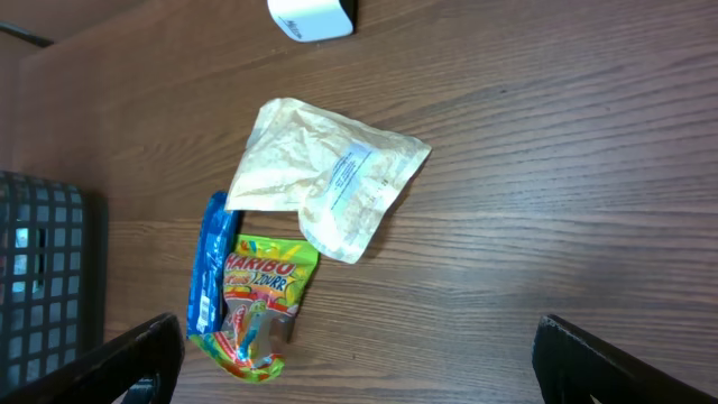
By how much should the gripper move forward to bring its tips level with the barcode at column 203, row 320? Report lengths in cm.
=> 28.4cm.
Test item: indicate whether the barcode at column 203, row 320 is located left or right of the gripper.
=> Left.
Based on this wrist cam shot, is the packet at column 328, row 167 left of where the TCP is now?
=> Yes.
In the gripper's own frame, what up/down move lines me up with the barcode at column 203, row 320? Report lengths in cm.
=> 26.1cm down.
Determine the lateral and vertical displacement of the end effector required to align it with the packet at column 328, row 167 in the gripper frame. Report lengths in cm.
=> 3.0cm left, 5.4cm down.
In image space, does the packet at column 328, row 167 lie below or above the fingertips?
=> Above.
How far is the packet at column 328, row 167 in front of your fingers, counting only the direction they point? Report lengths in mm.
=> 283mm.
